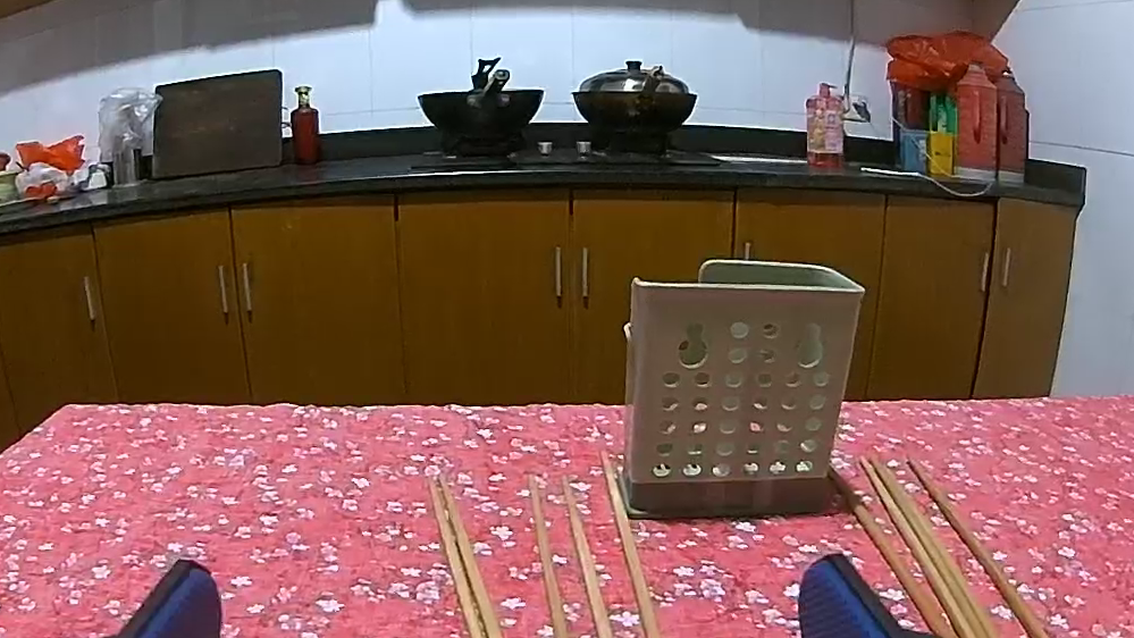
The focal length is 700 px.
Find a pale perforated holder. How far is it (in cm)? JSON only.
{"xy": [740, 357], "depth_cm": 37.5}
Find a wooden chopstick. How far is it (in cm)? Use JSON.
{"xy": [639, 582], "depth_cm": 34.2}
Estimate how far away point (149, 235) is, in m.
1.46
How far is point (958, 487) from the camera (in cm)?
42.2
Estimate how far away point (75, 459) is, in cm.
47.0
